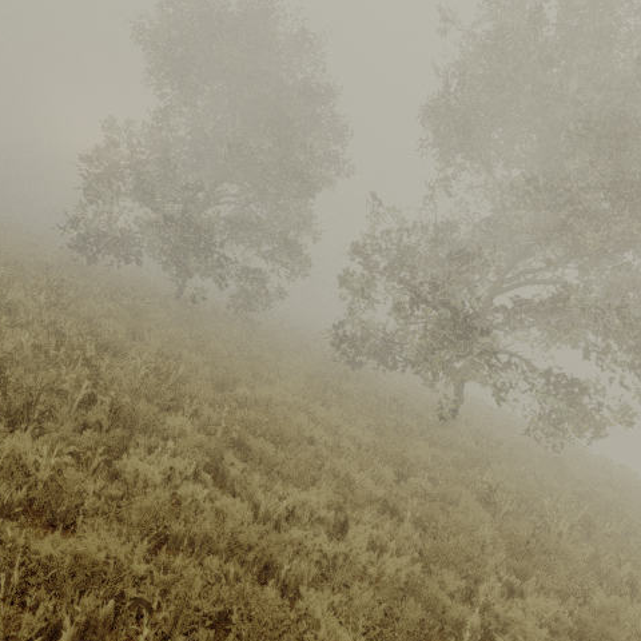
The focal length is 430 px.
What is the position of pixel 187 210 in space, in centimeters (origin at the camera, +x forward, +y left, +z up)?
(1867, 568, 462)

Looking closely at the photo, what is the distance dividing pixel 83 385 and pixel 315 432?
4.17m

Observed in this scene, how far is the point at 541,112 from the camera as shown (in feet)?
44.2

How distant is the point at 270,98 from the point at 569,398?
16.2m

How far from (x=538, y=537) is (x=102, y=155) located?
20441 mm

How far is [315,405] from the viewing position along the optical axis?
9.97 m

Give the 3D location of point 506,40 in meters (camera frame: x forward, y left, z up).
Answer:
(12.53, -5.19, 7.74)

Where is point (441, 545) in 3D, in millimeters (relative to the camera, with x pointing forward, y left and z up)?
(5355, -1571, -2944)

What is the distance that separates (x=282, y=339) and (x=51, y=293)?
11.2 metres

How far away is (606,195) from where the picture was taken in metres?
10.6

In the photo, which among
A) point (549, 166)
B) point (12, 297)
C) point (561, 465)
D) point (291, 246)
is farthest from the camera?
point (291, 246)

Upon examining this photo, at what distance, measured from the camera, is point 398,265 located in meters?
14.1

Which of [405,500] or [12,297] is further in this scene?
[12,297]

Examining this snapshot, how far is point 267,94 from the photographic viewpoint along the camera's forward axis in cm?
1898

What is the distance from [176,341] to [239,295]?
10051 millimetres

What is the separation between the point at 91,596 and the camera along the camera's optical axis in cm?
284

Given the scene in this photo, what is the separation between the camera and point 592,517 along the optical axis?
882 centimetres

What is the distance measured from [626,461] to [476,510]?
3059 cm

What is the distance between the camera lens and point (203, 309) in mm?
22085

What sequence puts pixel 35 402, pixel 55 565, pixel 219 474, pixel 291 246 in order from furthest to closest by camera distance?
pixel 291 246, pixel 219 474, pixel 35 402, pixel 55 565

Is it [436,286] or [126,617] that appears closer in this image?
[126,617]

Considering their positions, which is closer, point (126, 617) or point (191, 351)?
point (126, 617)

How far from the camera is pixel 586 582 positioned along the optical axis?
578 cm
